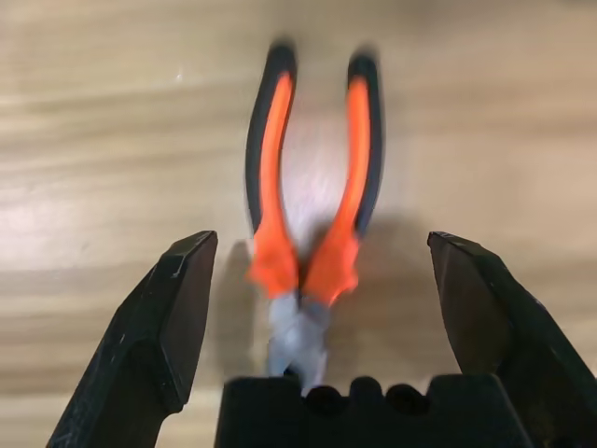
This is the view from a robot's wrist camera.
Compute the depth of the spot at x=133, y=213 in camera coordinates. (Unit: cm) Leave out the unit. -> 16.5
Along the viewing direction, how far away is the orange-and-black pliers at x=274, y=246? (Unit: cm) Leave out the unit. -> 14.7
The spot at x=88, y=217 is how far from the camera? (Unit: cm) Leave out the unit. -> 16.7
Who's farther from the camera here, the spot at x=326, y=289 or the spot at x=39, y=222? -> spot at x=39, y=222
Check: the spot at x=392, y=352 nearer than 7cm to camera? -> nope
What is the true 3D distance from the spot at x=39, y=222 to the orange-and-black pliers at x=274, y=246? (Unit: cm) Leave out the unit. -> 11.3
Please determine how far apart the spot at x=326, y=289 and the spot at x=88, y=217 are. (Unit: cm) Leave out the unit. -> 11.3
